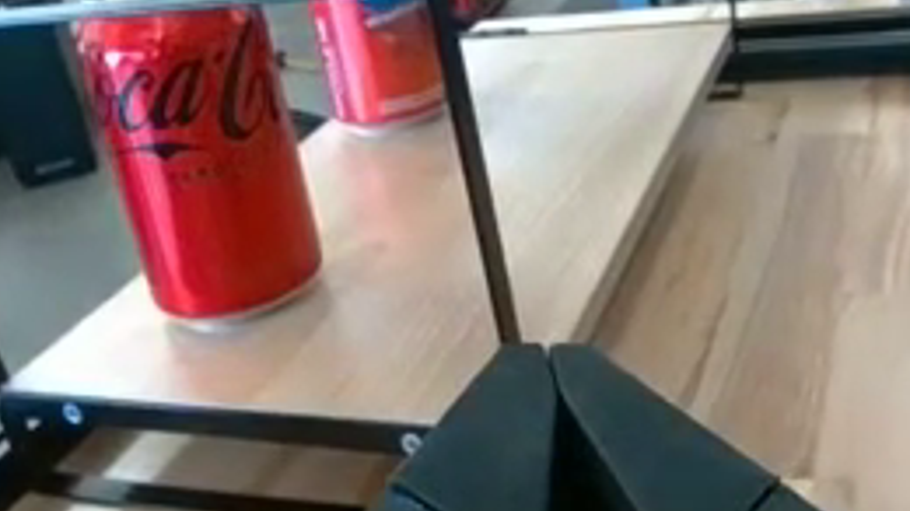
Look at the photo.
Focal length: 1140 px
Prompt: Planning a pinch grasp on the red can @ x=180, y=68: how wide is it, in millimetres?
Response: 60

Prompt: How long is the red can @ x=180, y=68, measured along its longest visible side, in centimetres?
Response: 11.1

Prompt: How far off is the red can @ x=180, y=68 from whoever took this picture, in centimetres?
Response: 37.2

